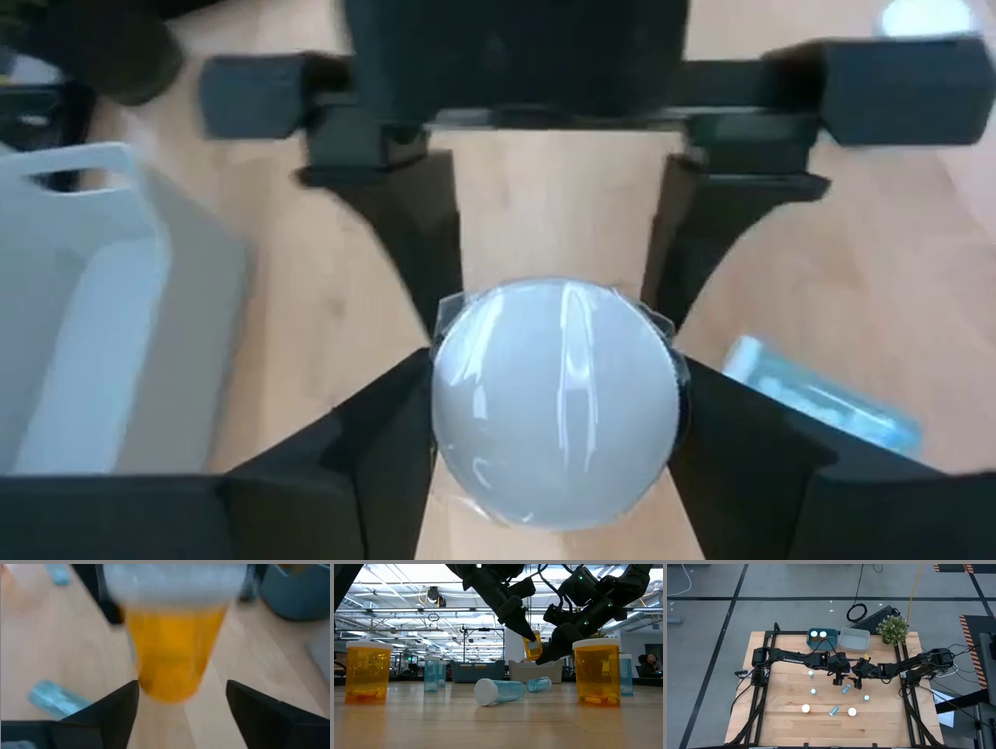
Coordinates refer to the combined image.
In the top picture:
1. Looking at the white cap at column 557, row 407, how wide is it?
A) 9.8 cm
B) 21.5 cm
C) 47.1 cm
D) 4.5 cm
D
